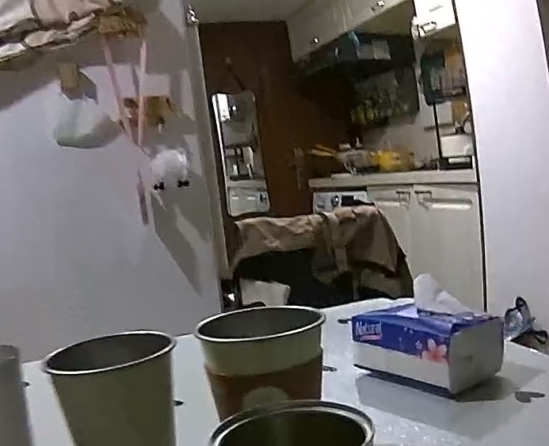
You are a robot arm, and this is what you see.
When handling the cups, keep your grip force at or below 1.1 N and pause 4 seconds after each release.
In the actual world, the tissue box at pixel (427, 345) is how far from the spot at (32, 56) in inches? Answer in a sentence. It comes to 44.8 inches.
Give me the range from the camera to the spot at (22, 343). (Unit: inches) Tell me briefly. 49.3 inches or so.
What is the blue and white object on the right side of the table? It is a tissue box with a tissue sticking out of the top.
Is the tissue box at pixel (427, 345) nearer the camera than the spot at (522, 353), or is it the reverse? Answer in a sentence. It's the tissue box at pixel (427, 345).
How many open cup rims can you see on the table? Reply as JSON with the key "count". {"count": 3}
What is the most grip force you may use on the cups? I may use at most 1.1 N of grip force on the cups.
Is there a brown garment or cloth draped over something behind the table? Yes, there is.
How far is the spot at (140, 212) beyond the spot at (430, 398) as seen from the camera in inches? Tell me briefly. Looks like 34.4 inches.
